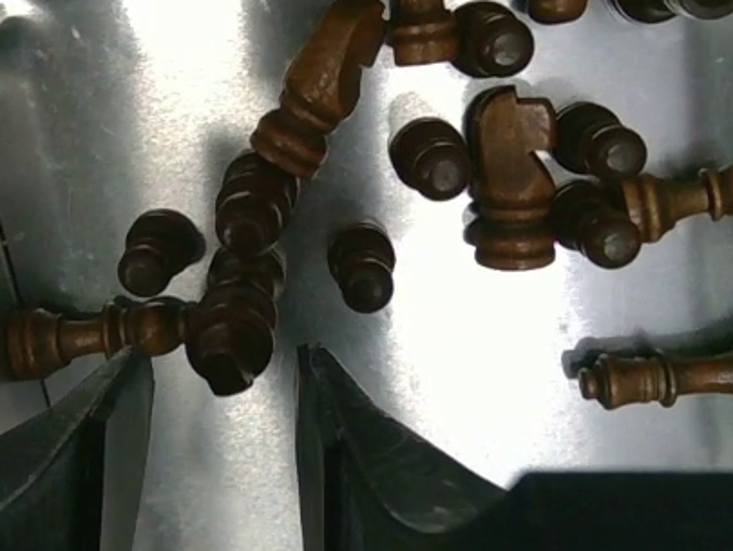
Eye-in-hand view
Query: Can you see whether the spot at (339,178) or the spot at (266,229) is farther from the camera?
Result: the spot at (339,178)
Query: Can you see whether the spot at (201,386) or the spot at (344,48) is farther from the camera?
Result: the spot at (201,386)
Query: Does the spot at (657,60) sit beyond the 100 millimetres mark from the camera?
Result: yes
